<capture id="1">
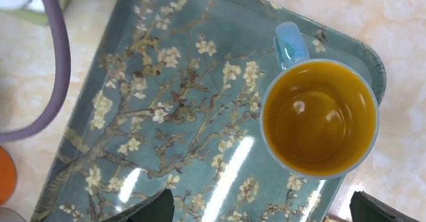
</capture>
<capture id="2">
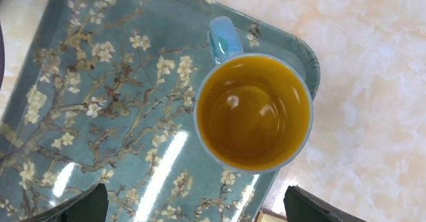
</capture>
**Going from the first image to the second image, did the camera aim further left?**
no

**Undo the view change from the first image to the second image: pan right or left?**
left

